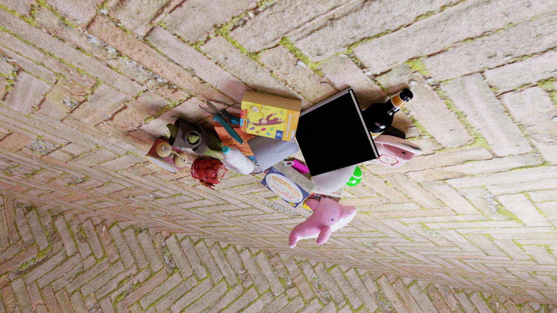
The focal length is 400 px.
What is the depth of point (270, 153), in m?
0.948
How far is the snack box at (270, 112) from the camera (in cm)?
88.9
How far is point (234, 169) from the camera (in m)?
1.195
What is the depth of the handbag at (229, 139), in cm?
105.5
